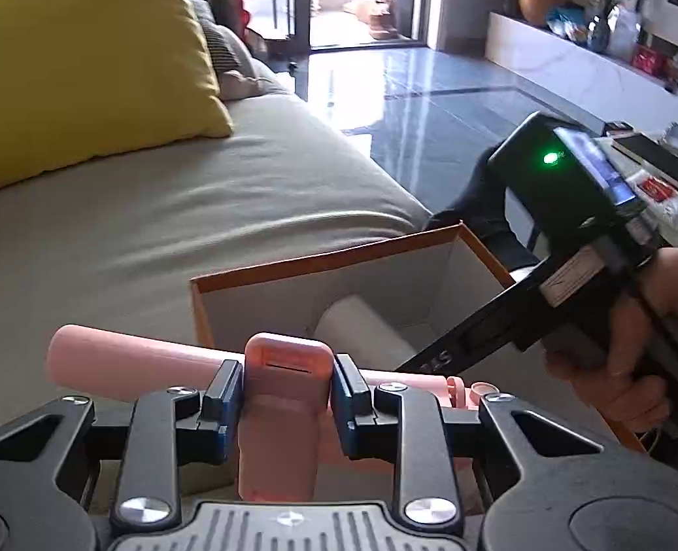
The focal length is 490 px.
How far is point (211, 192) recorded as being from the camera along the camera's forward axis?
0.527 metres

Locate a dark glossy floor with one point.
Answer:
(429, 103)

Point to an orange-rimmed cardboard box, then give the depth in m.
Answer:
(325, 266), 0.341 m

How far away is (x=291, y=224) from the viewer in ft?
1.601

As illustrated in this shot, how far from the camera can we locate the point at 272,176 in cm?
55.7

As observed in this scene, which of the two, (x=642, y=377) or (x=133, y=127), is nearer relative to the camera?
(x=642, y=377)

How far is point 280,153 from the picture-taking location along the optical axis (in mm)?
603

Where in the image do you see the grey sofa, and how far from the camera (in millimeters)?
(130,221), 480 millimeters

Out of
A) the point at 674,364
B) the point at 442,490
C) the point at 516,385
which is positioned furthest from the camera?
the point at 516,385

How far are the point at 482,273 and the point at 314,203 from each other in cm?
23.0

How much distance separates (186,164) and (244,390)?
1.644 feet

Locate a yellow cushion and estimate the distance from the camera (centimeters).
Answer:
(77, 71), 56.0 centimeters

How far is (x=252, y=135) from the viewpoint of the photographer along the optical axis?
2.085 feet

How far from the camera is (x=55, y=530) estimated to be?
50 mm

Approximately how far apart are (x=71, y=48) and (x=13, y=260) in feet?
1.099

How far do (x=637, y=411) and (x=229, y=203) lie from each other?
16.92 inches

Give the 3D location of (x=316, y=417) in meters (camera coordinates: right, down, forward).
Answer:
(-0.006, 0.039, 0.129)

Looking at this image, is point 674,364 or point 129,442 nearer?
point 129,442

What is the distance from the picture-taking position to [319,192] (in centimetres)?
53.7

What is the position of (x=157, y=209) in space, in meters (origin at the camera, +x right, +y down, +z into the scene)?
(-0.194, -0.071, 0.498)

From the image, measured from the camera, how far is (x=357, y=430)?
0.099 metres
